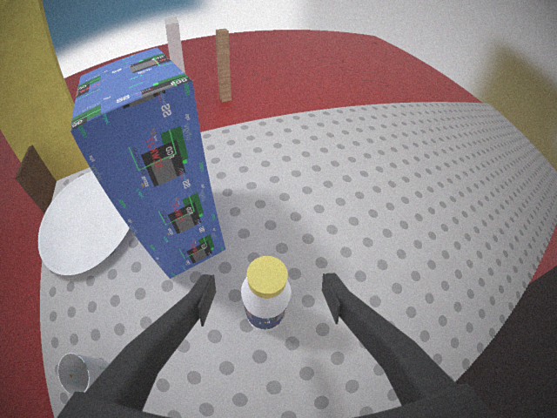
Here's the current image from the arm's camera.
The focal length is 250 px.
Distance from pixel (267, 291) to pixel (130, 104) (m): 0.157 m
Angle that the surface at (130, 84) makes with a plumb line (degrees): 90°
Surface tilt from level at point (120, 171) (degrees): 90°
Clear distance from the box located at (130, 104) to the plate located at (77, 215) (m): 0.007 m
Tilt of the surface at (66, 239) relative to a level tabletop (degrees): 0°
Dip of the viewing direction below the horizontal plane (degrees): 53°
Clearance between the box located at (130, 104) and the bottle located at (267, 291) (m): 0.082 m
